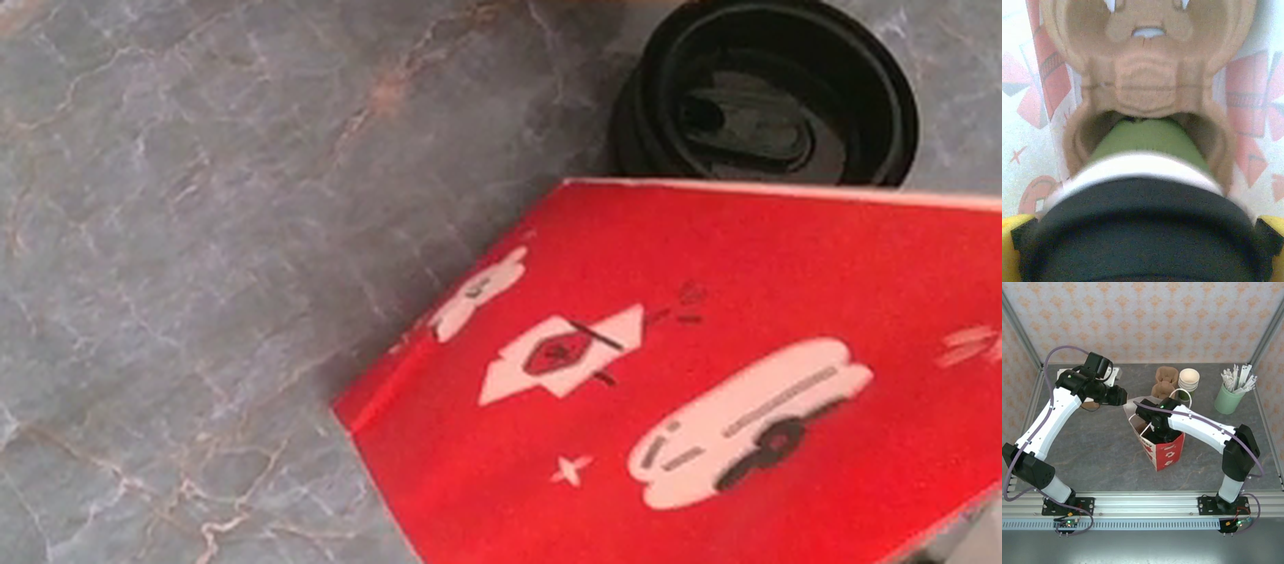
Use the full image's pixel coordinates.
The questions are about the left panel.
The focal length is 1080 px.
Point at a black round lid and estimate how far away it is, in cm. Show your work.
Pixel: (762, 91)
Edges: (629, 79), (914, 91)
Apparent size = √((914 - 629)² + (91 - 79)²) = 285 px
Actual size ≈ 9.5 cm
Depth = focal length × actual size / apparent size = 1080 × 9.5 / 285 = 36.0 cm
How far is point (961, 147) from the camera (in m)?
0.44
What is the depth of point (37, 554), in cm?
31.5
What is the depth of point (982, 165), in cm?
44.1
